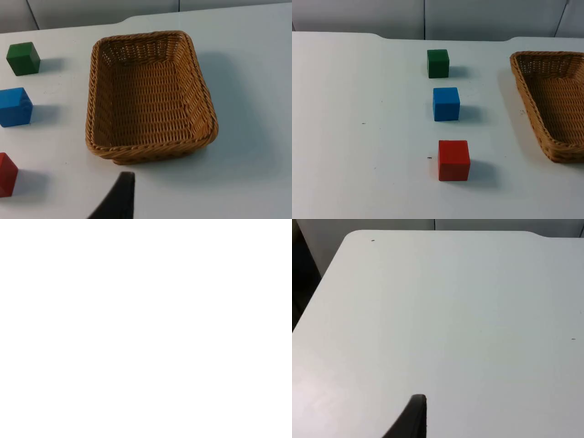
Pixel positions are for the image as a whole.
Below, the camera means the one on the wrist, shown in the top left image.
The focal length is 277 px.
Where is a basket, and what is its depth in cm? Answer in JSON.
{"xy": [150, 148], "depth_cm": 39.5}
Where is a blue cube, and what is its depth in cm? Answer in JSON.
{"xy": [15, 106], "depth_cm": 49.1}
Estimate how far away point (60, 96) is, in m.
0.573
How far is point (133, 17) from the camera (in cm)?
74.9
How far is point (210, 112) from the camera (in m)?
0.418
